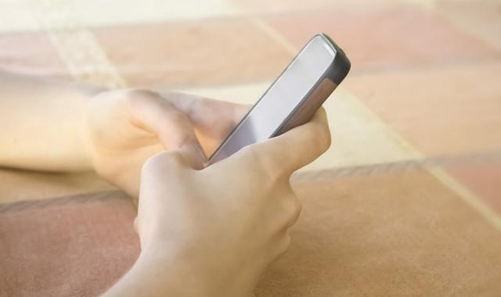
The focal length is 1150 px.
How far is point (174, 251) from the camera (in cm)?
60.1
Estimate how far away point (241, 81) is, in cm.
103.0
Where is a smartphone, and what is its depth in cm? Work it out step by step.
Pixel: (290, 96)
Edge pixels: (209, 163), (340, 49)
Size in pixels = √((340 - 209)² + (163 - 49)²) = 174 px
Actual size ≈ 10.5 cm
Depth = focal length · actual size / size in pixels = 1150 · 10.5 / 174 = 69.4 cm
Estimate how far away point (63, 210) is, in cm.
76.8
